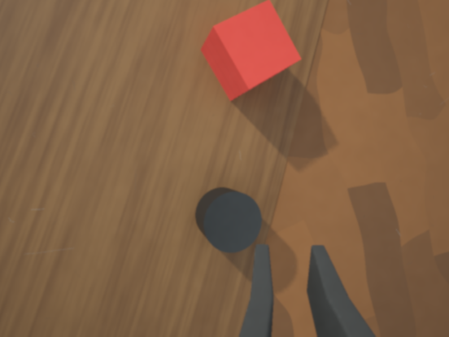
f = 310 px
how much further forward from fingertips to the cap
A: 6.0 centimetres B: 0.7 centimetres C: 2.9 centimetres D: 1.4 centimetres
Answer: A
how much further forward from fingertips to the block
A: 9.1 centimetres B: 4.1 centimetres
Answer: A
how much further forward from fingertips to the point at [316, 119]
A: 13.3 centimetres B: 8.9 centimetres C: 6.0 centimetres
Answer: A
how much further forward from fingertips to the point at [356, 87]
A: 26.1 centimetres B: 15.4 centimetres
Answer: B
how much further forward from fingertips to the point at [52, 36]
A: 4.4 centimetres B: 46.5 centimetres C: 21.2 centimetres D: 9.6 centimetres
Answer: D
